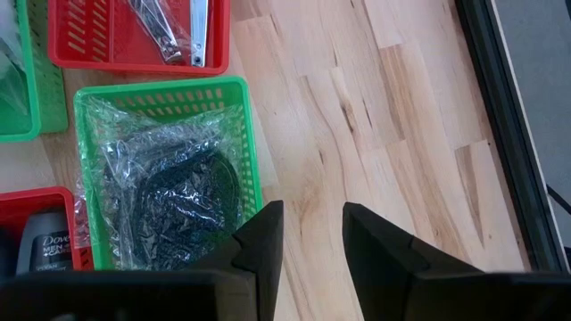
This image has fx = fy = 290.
- camera range to the dark bottle at (49,245): 0.207 meters
- distance from the dark bottle at (49,245) to the point at (384,251): 0.240 meters
- distance between the point at (212,118) and the point at (322,176): 0.118 meters
- closer to viewer the point at (200,148) vs the point at (384,251): the point at (384,251)
- the point at (322,176) depth: 0.270 meters
- less depth (the point at (368,53) vs the point at (364,296)): the point at (364,296)
- the point at (306,177) depth: 0.268 meters
